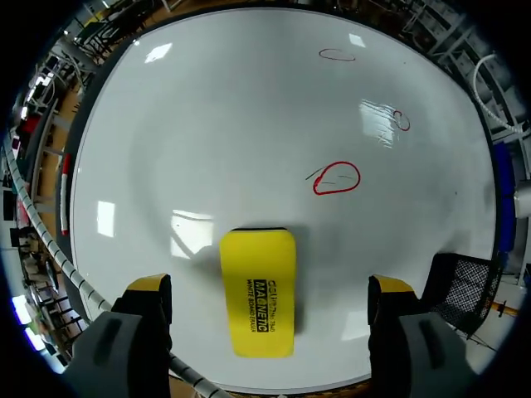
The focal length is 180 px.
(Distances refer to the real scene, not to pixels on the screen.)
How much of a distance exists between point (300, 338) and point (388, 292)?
112 mm

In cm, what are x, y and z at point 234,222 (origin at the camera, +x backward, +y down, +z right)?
(-13.5, 1.5, -2.8)

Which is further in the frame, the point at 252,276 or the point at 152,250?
the point at 152,250

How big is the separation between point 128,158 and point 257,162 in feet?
0.471

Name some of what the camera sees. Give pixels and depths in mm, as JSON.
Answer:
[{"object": "eraser", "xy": [258, 292], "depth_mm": 105}]

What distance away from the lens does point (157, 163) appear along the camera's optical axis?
0.452ft

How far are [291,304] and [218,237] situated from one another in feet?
0.249

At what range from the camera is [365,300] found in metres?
0.130

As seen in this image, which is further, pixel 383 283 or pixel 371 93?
pixel 371 93

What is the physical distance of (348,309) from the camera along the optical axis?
130mm

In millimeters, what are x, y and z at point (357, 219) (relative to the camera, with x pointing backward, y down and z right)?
(-135, 15, 75)

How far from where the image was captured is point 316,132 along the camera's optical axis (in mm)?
139

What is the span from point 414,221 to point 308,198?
0.121 metres

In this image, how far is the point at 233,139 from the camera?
13.9 centimetres

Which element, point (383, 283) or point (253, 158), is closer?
point (383, 283)

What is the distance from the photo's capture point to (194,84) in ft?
0.469

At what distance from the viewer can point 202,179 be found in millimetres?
137

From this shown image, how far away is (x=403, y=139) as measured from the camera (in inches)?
5.50
